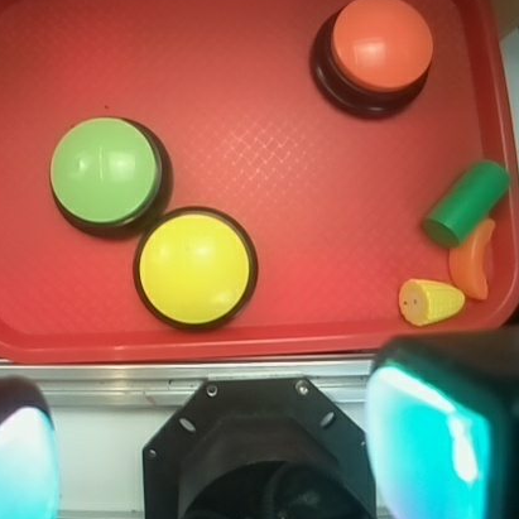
The green button at pixel column 106, row 172 and the green cylinder at pixel column 466, row 202 sit about 245 mm from each other.
The distance from the camera to the green cylinder is 278 mm.
The estimated depth of the red tray from the camera is 310 mm.
A grasp on the green button requires a jaw opening of about 75 mm.
